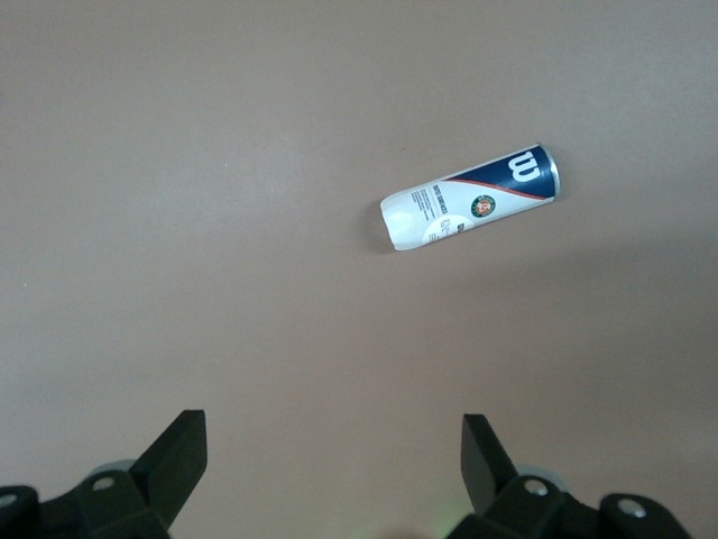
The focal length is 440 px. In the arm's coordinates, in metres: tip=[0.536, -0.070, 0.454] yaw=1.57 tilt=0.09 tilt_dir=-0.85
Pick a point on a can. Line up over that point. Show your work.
Can: at (517, 182)
Going straight down, the gripper lands at: (378, 269)
Gap right in the image ≈ 0.170 m
Gap up in the image ≈ 0.113 m
Image right, in the arm's axes = (cos(yaw), sin(yaw)) = (cos(1.57), sin(1.57)) = (0.001, 1.000)
Image up, in the arm's axes = (-sin(yaw), cos(yaw)) = (-1.000, 0.001)
Move = gap right × image right + gap up × image up = 0.170 × (0.001, 1.000) + 0.113 × (-1.000, 0.001) = (-0.113, 0.170) m
Goal = tip + move = (0.536, -0.070) + (-0.113, 0.170) = (0.423, 0.100) m
Length of the move = √((-0.113)² + 0.170²) = 0.204 m
Lined up before the move (within 0.02 m)? 0.204 ≥ 0.02, so no
